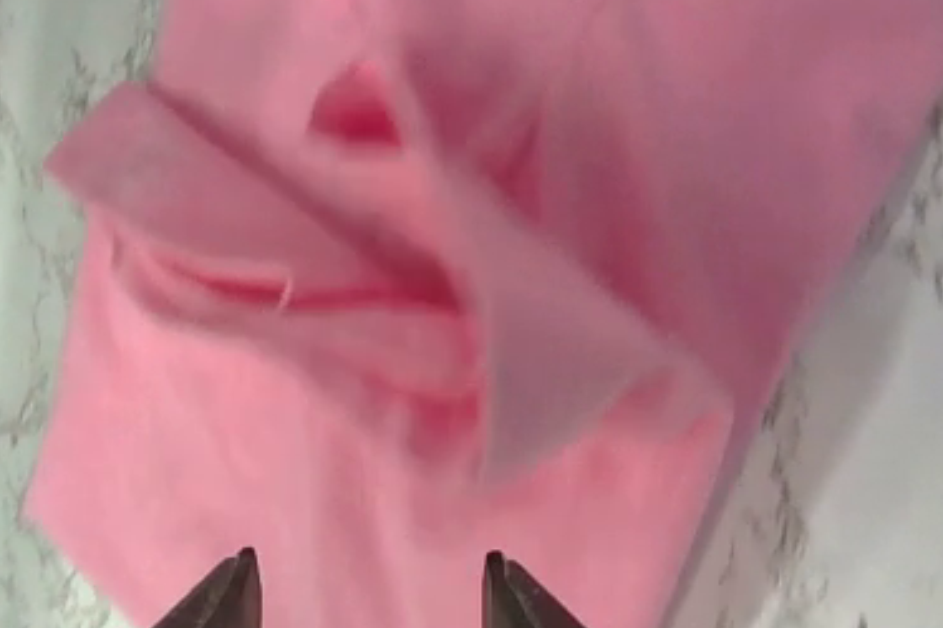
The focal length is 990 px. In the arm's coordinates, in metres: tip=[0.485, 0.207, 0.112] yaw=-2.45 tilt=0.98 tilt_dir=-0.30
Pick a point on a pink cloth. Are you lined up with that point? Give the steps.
Pink cloth: at (505, 152)
Where the gripper would land, going straight down: (625, 510)
Offset right in the image ≈ -0.028 m
Offset up in the image ≈ 0.080 m
Image right, in the arm's axes = (cos(yaw), sin(yaw)) = (cos(-2.45), sin(-2.45)) = (-0.770, -0.638)
Image up, in the arm's axes = (-sin(yaw), cos(yaw)) = (0.638, -0.770)
Move = offset right × image right + offset up × image up = -0.028 × (-0.770, -0.638) + 0.080 × (0.638, -0.770) = (0.073, -0.044) m
New position = tip + move = (0.485, 0.207) + (0.073, -0.044) = (0.558, 0.163) m
Distance to move = √(0.073² + (-0.044)²) = 0.085 m
Lined up (within 0.02 m)? 0.085 ≥ 0.02, so no
